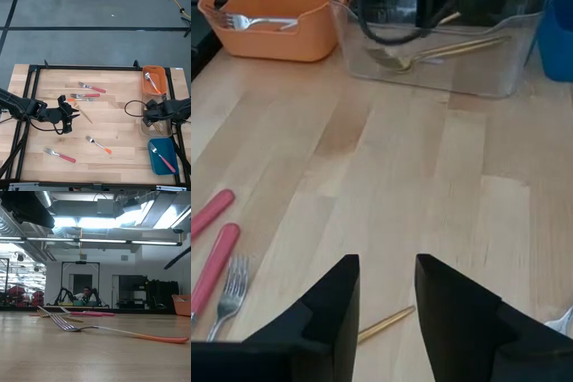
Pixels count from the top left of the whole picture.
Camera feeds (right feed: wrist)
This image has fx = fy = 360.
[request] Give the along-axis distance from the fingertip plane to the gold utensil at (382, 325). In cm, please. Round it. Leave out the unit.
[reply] 15
